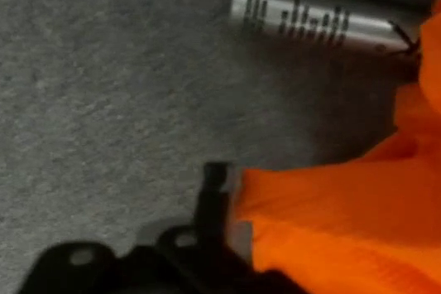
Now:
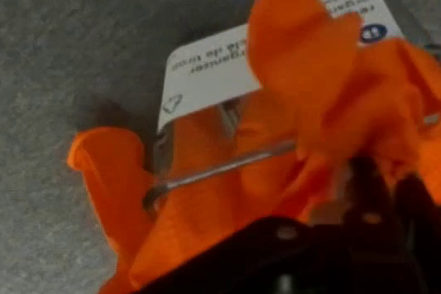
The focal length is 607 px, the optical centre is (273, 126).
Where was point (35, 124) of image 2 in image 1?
hidden
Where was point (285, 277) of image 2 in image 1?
on the gripper
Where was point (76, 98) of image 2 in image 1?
hidden
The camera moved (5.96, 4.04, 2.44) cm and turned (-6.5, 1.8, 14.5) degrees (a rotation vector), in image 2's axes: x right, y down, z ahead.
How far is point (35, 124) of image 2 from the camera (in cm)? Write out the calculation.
Same point in image 1: hidden, so can't triangulate
Depth by eye ~ 24.8 cm
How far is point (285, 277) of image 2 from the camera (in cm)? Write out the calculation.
Same point in image 1: it moves with the camera, so can't triangulate
Depth by eye ~ 11.4 cm
